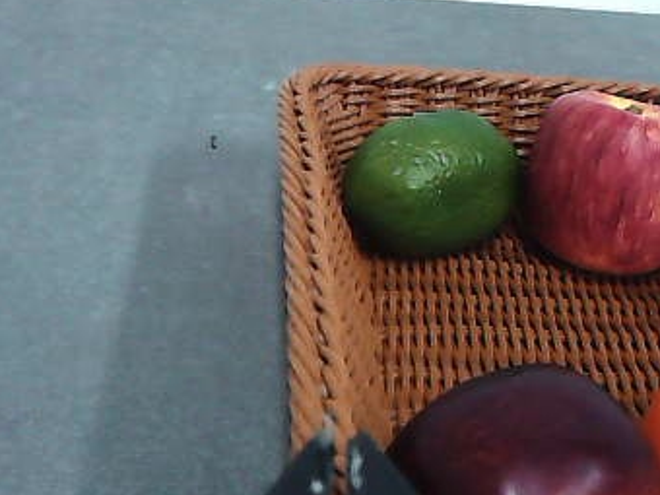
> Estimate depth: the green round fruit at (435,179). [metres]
Looks like 0.335 metres.
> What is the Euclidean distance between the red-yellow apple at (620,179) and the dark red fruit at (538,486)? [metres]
About 0.169 metres.
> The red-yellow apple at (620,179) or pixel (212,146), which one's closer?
I'd say the red-yellow apple at (620,179).
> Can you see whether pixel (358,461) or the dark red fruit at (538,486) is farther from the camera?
The dark red fruit at (538,486) is the more distant one.
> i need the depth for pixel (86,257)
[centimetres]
It's 36.9 centimetres away.
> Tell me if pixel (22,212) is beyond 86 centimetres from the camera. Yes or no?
no
